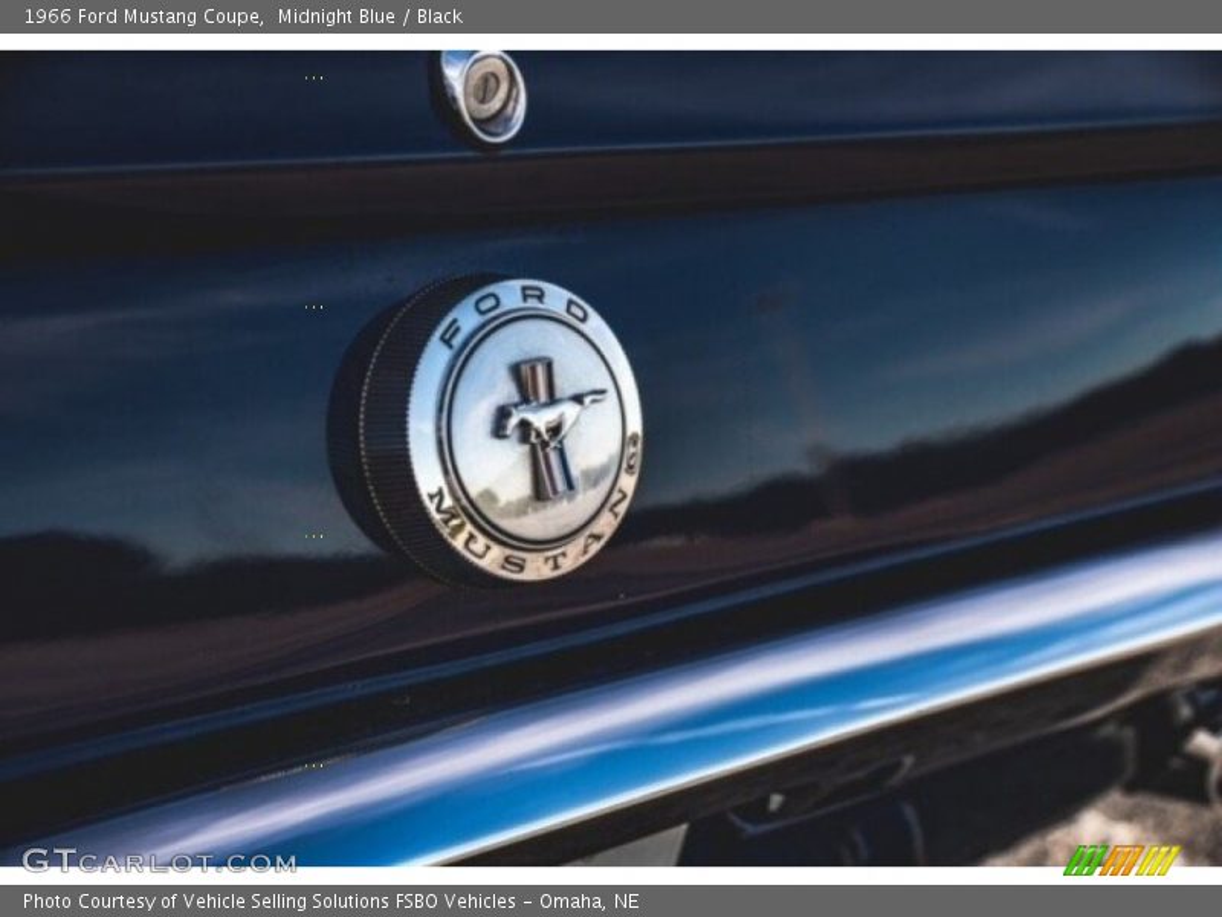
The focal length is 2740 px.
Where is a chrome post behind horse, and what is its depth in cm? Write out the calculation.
Position in the image: (539, 450)
Opposite edges: (532, 359), (553, 499)
Span in pixels = √((553 − 532)² + (499 − 359)²) = 142 px
Actual span ≈ 3.9 cm
Depth = focal length × actual span / span in pixels = 2740 × 3.9 / 142 = 75.3 cm
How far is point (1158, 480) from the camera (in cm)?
93.3
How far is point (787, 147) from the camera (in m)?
0.826
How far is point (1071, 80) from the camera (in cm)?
88.7
